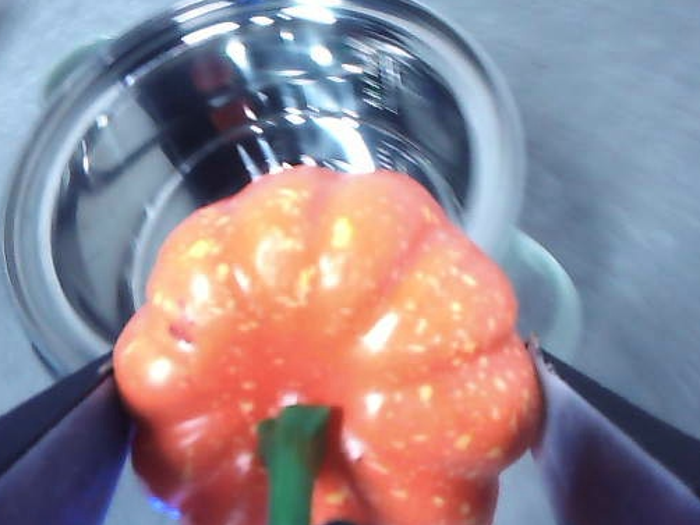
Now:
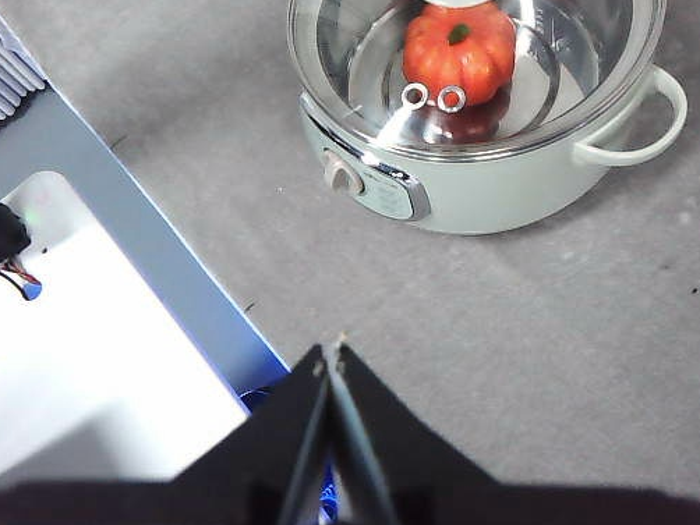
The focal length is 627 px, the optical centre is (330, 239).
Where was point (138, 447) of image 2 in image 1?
out of view
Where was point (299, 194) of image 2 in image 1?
hidden
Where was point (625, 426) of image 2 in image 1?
out of view
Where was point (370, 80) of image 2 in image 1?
hidden
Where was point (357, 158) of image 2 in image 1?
hidden
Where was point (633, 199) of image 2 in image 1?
hidden
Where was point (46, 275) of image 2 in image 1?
out of view
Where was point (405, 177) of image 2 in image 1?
hidden
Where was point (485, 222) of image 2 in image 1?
hidden
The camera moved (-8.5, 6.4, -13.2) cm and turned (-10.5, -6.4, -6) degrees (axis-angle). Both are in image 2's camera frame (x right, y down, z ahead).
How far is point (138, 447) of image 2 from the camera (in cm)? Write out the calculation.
Same point in image 1: out of view, so can't triangulate
Depth ≈ 48.6 cm
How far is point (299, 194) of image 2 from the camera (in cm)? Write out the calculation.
Same point in image 1: hidden, so can't triangulate
Depth ≈ 53.9 cm
